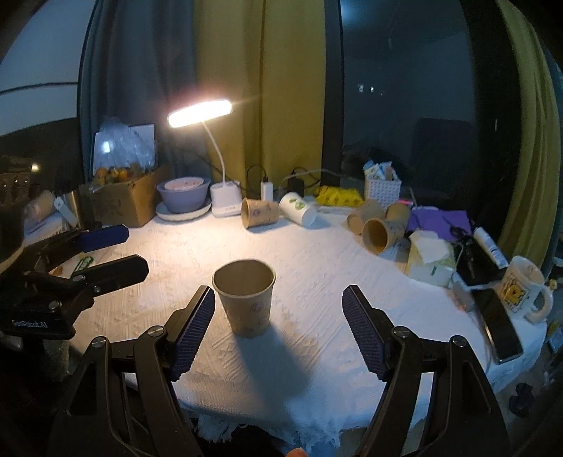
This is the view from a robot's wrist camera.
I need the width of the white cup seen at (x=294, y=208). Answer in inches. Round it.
2in.
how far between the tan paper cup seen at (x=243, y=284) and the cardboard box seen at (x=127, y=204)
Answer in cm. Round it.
44cm.
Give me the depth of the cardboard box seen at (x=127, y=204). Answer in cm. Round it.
48cm.
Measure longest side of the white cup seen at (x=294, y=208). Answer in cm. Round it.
10cm.
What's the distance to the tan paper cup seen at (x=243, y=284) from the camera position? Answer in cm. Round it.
28cm.
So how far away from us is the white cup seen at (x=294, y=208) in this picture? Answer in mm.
537mm.
